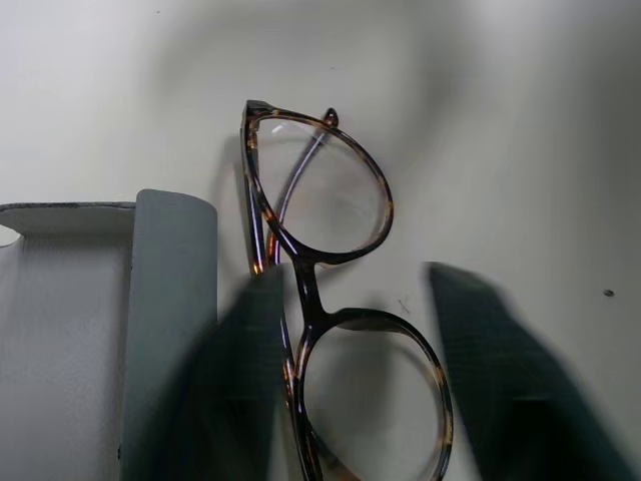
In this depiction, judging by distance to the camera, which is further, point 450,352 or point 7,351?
point 7,351

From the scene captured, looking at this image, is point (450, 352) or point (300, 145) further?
point (300, 145)

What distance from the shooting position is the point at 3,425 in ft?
0.40

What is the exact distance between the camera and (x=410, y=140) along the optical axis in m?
0.14

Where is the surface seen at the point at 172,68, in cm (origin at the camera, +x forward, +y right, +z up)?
(15.5, -5.9, 6.9)

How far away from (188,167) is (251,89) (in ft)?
0.13

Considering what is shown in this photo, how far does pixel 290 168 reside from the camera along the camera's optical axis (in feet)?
0.46

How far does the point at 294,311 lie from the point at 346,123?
70 millimetres

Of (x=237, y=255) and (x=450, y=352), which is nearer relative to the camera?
(x=450, y=352)

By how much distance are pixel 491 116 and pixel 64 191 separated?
0.16 meters

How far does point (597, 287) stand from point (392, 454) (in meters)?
0.08

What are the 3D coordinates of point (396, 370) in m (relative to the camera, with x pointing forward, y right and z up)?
(0.119, 0.023, -0.039)

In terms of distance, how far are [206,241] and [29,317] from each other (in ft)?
0.23

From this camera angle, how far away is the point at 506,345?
0.231 feet

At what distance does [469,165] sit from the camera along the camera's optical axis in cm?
13.5

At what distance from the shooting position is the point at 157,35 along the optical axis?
16.1 cm

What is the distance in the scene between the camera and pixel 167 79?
0.506 ft

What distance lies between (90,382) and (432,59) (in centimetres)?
16.3

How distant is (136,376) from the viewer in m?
0.08

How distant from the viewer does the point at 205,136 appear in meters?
0.14

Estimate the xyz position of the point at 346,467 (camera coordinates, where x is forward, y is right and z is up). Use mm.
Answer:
(111, 7, -64)
